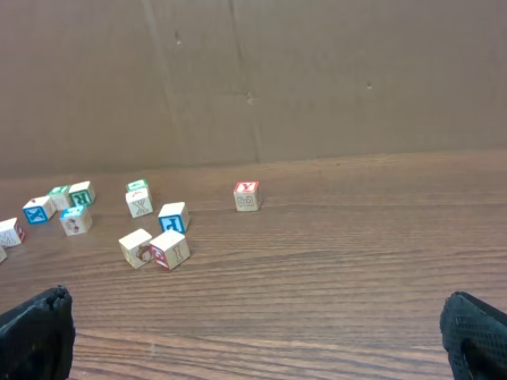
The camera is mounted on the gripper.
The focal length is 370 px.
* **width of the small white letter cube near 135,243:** 32 millimeters
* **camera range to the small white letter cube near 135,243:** 425 millimeters
